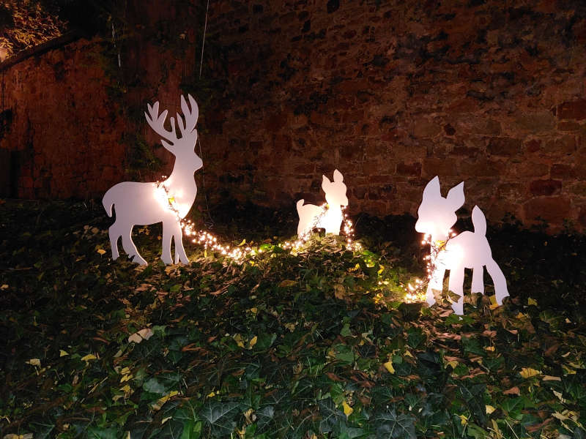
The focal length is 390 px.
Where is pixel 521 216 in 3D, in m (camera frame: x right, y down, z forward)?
(2.75, -0.03, 4.75)

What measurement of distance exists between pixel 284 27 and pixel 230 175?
8.38 feet

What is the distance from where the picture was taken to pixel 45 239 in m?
4.42

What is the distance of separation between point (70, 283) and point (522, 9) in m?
5.42

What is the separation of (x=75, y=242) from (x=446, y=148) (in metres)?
4.58

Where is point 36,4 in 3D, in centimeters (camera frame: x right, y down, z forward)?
(-498, -418, 766)

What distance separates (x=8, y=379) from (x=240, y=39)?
6.04 meters

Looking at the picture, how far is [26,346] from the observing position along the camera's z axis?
2.12 metres

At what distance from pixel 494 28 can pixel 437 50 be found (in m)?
0.66

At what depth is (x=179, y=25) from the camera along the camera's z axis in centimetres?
457

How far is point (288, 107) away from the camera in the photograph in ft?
20.4

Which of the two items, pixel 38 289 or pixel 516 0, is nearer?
pixel 38 289

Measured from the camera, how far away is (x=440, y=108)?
510cm

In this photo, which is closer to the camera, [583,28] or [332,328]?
[332,328]

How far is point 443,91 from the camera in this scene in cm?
506

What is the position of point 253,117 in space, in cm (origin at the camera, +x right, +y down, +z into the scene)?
(-66, -171, 659)

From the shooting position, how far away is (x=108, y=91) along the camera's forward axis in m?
4.66

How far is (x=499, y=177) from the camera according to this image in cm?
483

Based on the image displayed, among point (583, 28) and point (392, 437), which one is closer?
point (392, 437)

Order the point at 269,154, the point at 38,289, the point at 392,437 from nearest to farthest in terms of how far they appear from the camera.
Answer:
the point at 392,437 < the point at 38,289 < the point at 269,154

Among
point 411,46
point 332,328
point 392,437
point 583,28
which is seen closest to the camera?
point 392,437

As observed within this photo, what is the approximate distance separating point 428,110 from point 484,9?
4.18 feet

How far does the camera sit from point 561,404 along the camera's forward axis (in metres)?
1.64
